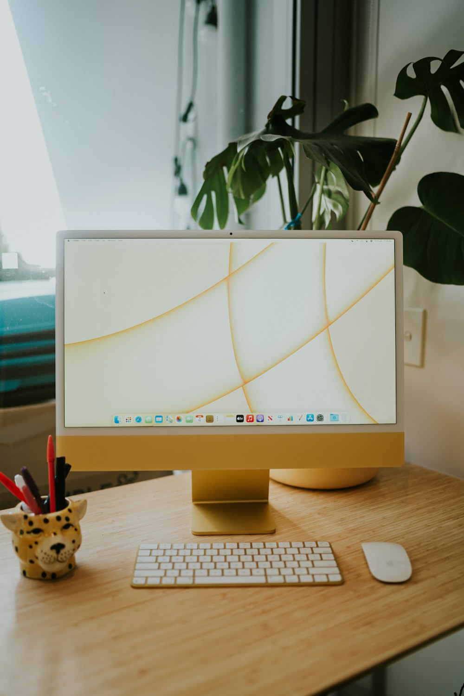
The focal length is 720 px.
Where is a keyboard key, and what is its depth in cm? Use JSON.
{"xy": [229, 580], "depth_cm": 98.2}
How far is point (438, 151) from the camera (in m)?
1.370
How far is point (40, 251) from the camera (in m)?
1.396
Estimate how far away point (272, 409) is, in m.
1.109
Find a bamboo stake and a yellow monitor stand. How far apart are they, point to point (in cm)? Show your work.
Bamboo stake: at (387, 171), depth ≈ 128.9 cm
Yellow monitor stand: at (231, 502), depth ≈ 119.1 cm
Offset in the image plane ≈ 63.8 cm
Depth offset = 128.9 - 119.1 = 9.8 cm
Total distance = √(offset in the image plane² + depth offset²) = √(63.8² + 9.8²) = 64.5 cm
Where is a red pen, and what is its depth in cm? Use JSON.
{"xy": [51, 473], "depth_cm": 102.5}
